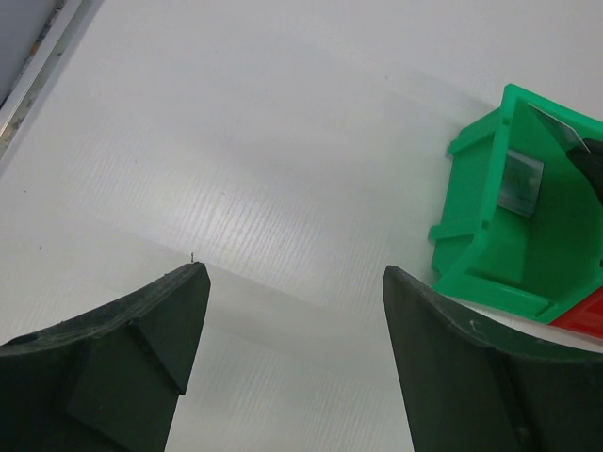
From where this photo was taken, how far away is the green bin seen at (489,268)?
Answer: 0.360 m
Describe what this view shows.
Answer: Two dark gripper fingers reach in from the bottom of the view over a smooth, pale surface. A green plastic bin sits at the right, with part of something red beside it. A grey edge or strip runs across the top left corner, and most of the surface is clear.
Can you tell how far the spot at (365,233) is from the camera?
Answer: 0.343 m
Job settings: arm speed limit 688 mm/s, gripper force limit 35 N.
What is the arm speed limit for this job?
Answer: The arm speed limit is 688 mm/s.
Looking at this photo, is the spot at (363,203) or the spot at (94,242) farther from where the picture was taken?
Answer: the spot at (363,203)
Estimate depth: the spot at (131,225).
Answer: 0.305 m
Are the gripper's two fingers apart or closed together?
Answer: Apart
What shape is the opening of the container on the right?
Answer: Roughly rectangular
